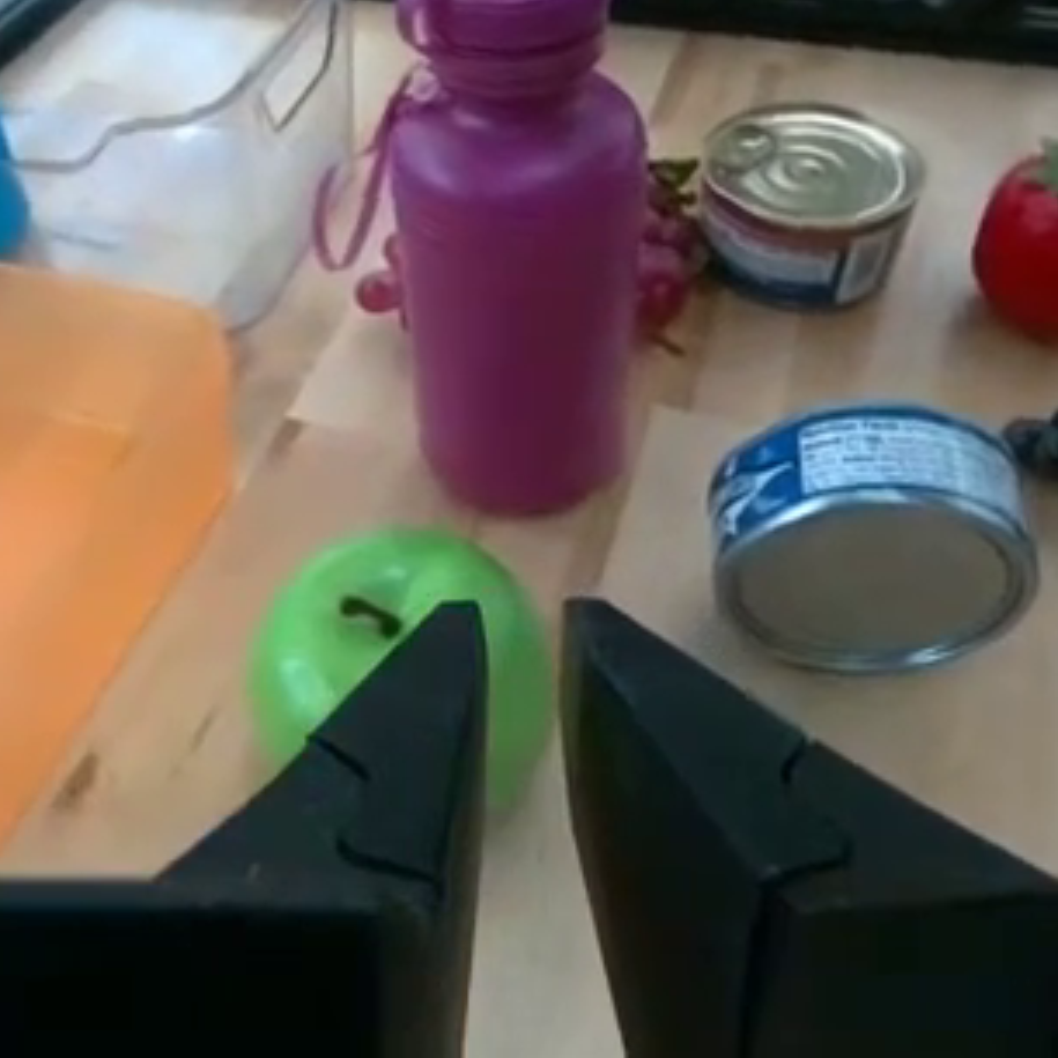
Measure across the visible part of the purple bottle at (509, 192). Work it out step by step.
Physical size ~ 6.8 cm
Edges: (393, 192), (643, 192)
Apparent size = 643 - 393 = 250 px
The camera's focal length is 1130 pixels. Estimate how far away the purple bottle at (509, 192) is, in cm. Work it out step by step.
Distance = focal length * physical size / apparent size = 1130 * 6.8 / 250 = 30.7 cm
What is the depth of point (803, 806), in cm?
6.6
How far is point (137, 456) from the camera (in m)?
0.333
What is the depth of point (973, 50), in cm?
57.1
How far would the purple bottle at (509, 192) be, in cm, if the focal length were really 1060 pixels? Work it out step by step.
Distance = focal length * physical size / apparent size = 1060 * 6.8 / 250 = 28.8 cm
